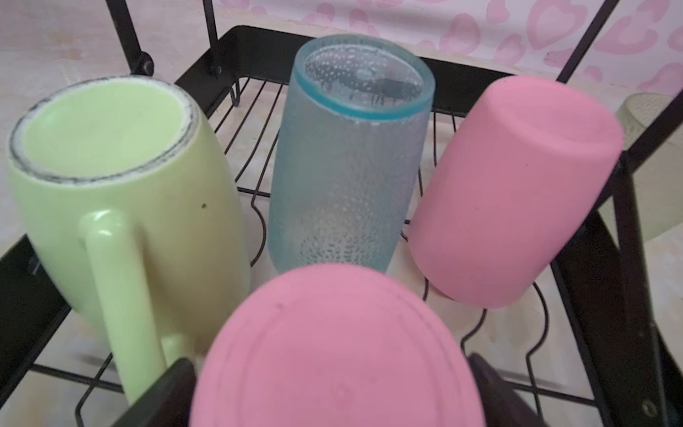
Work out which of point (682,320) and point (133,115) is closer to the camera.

point (133,115)

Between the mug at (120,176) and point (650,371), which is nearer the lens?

mug at (120,176)

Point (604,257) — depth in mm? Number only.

192

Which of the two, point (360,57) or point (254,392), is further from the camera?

point (360,57)

